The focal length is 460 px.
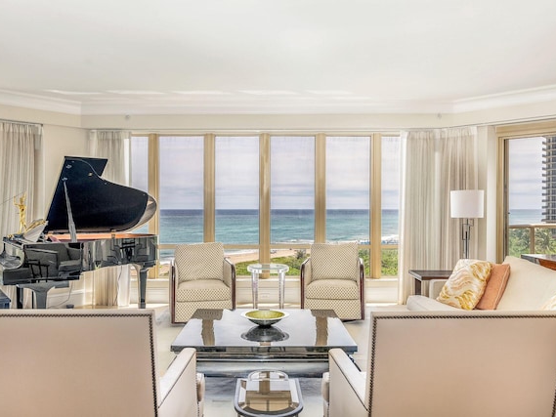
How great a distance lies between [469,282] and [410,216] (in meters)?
2.41

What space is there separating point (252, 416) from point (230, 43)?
2.77 m

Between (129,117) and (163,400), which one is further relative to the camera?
(129,117)

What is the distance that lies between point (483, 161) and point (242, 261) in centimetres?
347

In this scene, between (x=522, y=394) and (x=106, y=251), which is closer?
(x=522, y=394)

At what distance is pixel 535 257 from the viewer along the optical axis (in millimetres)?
3930

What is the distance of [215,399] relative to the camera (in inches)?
120

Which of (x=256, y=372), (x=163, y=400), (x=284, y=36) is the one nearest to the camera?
(x=163, y=400)

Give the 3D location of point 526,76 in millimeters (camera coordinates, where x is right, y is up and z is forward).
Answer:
(2506, 1333, 4645)

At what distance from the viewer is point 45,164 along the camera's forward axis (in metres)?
5.56

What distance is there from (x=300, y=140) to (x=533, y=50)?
309 centimetres

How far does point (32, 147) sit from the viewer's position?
5.47 metres

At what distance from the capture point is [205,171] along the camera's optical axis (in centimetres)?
629

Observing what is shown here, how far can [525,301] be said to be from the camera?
3.23 m

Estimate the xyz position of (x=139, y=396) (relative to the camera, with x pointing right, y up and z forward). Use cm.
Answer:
(-53, -73, 174)

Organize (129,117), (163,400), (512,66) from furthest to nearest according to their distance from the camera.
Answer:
(129,117), (512,66), (163,400)

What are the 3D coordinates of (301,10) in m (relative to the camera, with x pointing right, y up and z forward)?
(0.16, 1.33, 3.06)

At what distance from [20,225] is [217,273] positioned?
7.81ft

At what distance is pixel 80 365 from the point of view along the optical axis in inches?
67.6

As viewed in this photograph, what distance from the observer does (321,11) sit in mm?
3082

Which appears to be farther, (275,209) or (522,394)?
(275,209)

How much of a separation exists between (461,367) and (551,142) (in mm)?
4751

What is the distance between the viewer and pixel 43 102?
5.50 m
